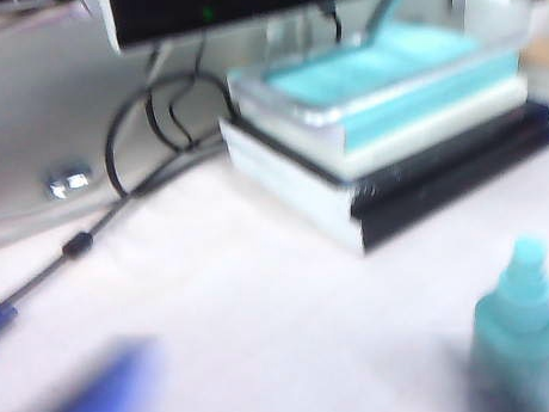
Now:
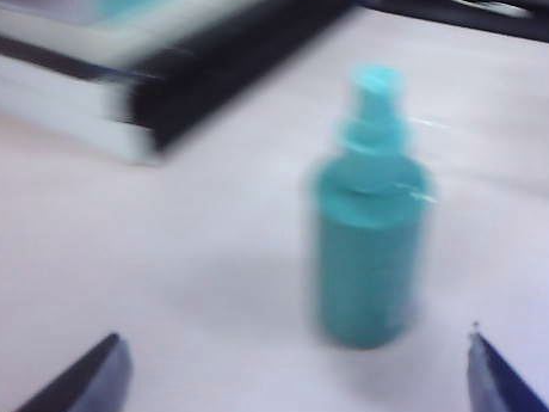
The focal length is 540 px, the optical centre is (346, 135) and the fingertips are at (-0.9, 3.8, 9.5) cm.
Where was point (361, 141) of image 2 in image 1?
[509, 292]
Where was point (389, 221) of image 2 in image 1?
[526, 355]
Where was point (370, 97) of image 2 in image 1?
[520, 266]
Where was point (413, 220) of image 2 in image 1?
out of view
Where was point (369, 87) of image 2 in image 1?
[518, 257]
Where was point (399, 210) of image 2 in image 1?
[537, 348]
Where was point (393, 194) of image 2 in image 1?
[532, 334]
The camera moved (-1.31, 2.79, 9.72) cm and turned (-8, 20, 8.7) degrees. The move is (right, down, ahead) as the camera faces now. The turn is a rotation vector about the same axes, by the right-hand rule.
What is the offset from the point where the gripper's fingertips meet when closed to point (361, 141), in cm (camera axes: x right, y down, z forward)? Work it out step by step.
Match in image 1: (509, 292)
Lens distortion: small
Corrected for the turn = (509, 292) rotated by (8, -20, -8.7) degrees = (329, 197)
Shift in y = 197 - 141 = 56 px
Pixels from centre = 197 - 135 = 62 px
Depth = (focal length * move down - pixels from centre * move ahead) / shift = (540 * 2.79 - 62 * 9.72) / 56 = (1506.6 - 602.64) / 56 = 903.96 / 56 = 16.1 cm
Right of the camera = (x - centre x) * depth / focal length = (361 - 346) * 16.1 / 540 = 0.4 cm
Down from the camera = (y - centre y) * depth / focal length = (141 - 135) * 16.1 / 540 = 0.2 cm
From the fingertips = (right, down, depth) - fingertips = (0.4, 0.2, 16.1) - (-0.9, 3.8, 9.5) = (1.3, -3.6, 6.6) cm
Would the fingertips close on that exact spot? no
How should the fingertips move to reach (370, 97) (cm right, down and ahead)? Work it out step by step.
Match in image 1: (520, 266)
Lens distortion: small
Corrected for the turn = (520, 266) rotated by (8, -20, -8.7) degrees = (336, 171)
Shift in y = 171 - 97 = 74 px
Pixels from centre = 171 - 135 = 36 px
Depth = (focal length * move down - pixels from centre * move ahead) / shift = (540 * 2.79 - 36 * 9.72) / 74 = (1506.6 - 349.92) / 74 = 1156.68 / 74 = 15.6 cm
Right of the camera = (x - centre x) * depth / focal length = (370 - 346) * 15.6 / 540 = 0.7 cm
Down from the camera = (y - centre y) * depth / focal length = (97 - 135) * 15.6 / 540 = -1.1 cm
From the fingertips = (right, down, depth) - fingertips = (0.7, -1.1, 15.6) - (-0.9, 3.8, 9.5) = (1.6, -4.9, 6.1) cm
Would the fingertips close on that exact spot? no
